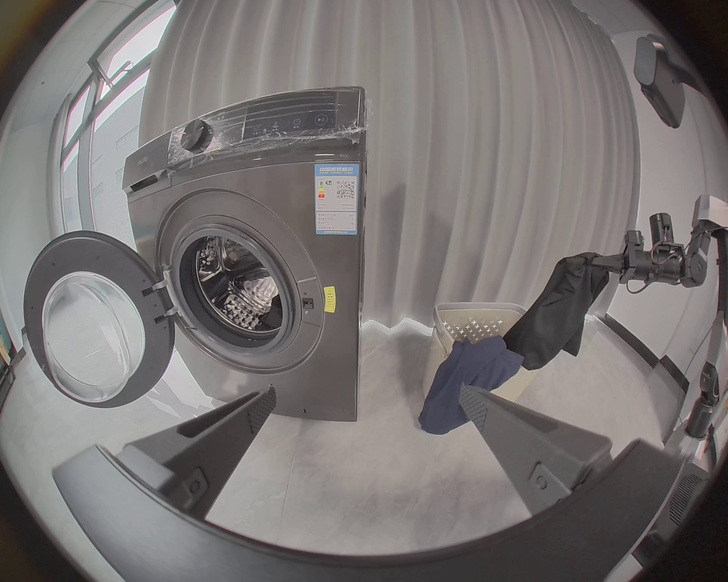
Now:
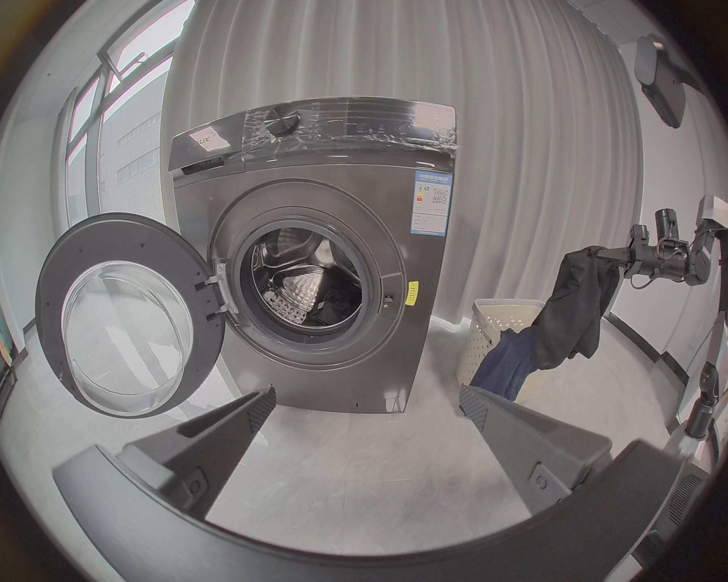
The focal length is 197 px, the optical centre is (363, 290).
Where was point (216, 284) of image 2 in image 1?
[164, 289]
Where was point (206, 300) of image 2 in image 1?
[152, 304]
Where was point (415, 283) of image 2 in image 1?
[331, 288]
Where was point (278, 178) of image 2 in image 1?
[196, 190]
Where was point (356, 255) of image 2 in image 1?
[267, 260]
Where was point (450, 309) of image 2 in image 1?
[425, 311]
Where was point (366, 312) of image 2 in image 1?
[288, 318]
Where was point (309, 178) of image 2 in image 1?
[218, 187]
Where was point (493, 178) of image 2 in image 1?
[465, 171]
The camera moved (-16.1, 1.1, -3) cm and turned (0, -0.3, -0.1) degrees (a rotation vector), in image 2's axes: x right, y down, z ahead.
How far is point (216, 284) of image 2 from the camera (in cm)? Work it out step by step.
In image 1: (164, 289)
Lens distortion: too large to triangulate
Estimated depth ≈ 39.3 cm
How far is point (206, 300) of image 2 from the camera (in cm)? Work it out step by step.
In image 1: (152, 304)
Lens distortion: too large to triangulate
Estimated depth ≈ 36.3 cm
